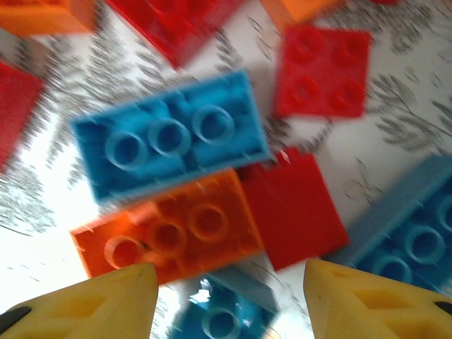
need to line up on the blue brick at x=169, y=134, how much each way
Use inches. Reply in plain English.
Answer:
Correction is 0.9 inches to the left and 1.6 inches up.
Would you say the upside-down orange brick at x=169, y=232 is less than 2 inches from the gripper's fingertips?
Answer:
yep
